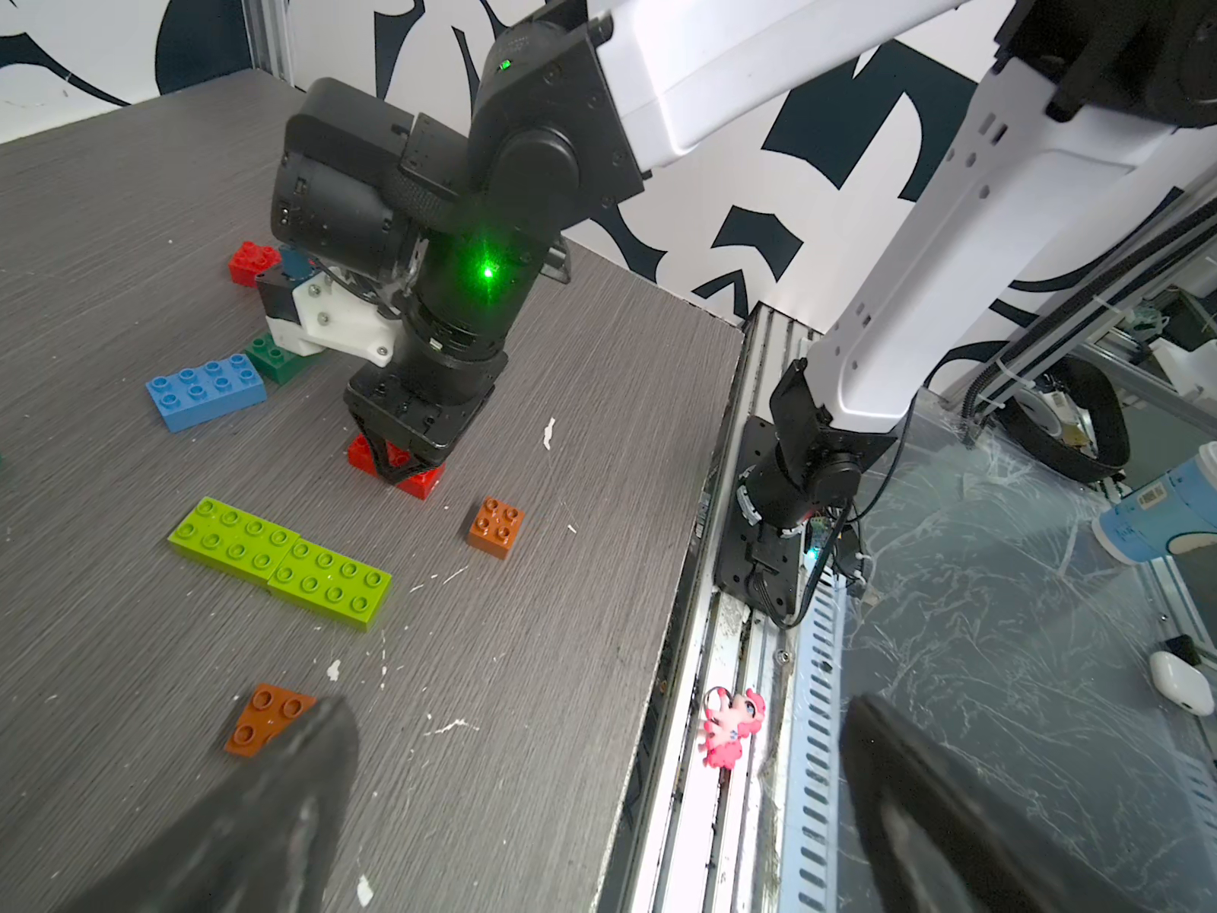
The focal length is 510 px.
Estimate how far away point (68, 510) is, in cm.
31.5
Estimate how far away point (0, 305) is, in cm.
37.7
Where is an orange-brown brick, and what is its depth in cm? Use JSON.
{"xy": [274, 705], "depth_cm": 27.6}
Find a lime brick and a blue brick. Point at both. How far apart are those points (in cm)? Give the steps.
Lime brick: pixel (218, 537), depth ≈ 31.3 cm
Blue brick: pixel (218, 388), depth ≈ 36.9 cm
Gap in the image plane ≈ 10.0 cm
Depth gap = 36.9 - 31.3 = 5.6 cm
Total distance = √(gap in the image plane² + depth gap²) = √(10.0² + 5.6²) = 11.5 cm
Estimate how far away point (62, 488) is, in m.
0.322
